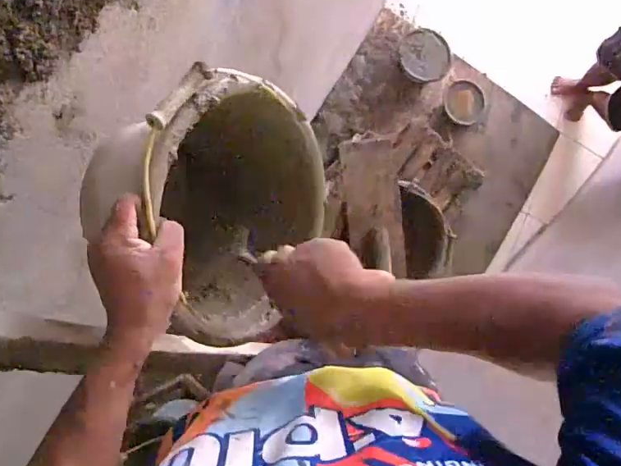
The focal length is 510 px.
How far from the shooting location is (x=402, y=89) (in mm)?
2175

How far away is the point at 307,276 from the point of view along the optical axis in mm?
437

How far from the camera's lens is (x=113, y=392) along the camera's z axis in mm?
377

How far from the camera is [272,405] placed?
39.9cm

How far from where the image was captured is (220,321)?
21.26 inches

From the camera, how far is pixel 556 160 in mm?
2107

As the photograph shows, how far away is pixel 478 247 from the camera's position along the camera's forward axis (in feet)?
7.114

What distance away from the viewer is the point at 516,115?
7.021 ft

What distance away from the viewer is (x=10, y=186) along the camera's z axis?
1.712 ft
